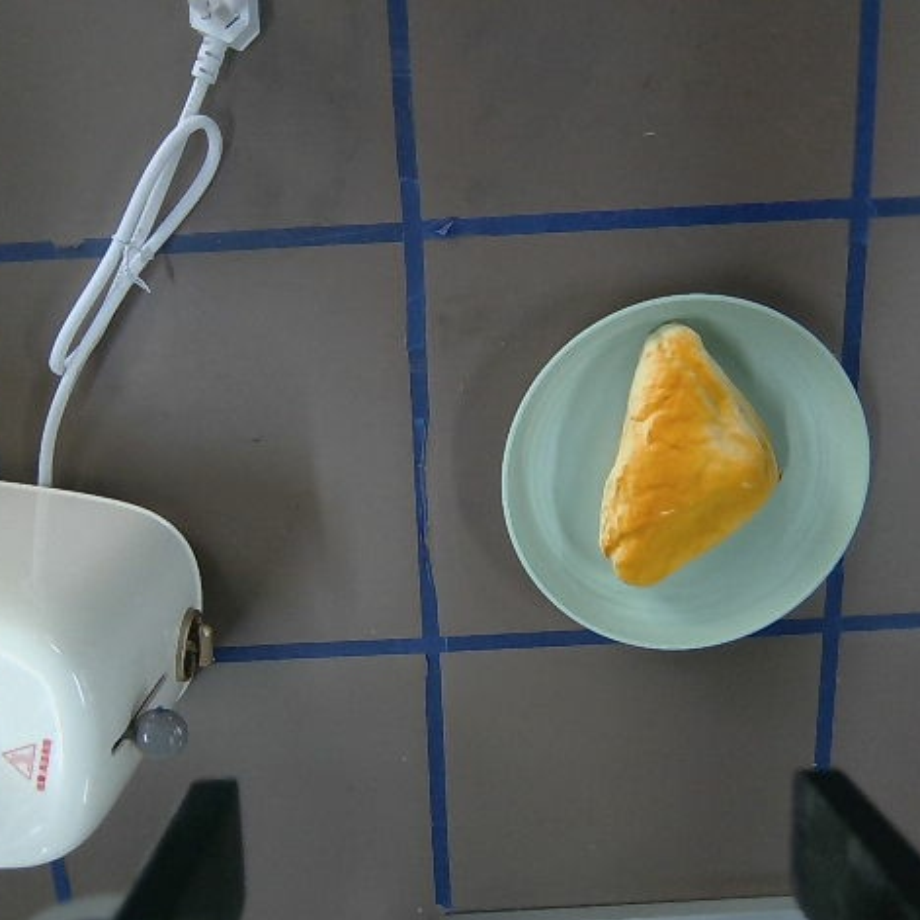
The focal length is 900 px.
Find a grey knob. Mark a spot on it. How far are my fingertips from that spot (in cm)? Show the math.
Where the fingertips would meet: pixel (512, 800), depth ≈ 16.0 cm
Grey knob: pixel (159, 739), depth ≈ 39.5 cm
Forward = object depth - fingertip depth = 39.5 - 16.0 = 23.5 cm
Right of the fingertips ≈ -13.9 cm
Down from the fingertips ≈ 6.2 cm
Distance = √(forward² + right² + down²) = √(23.5² + (-13.9)² + 6.2²) = 28.0 cm
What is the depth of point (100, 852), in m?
0.569
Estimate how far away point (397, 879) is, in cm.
57.7
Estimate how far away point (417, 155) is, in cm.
46.8
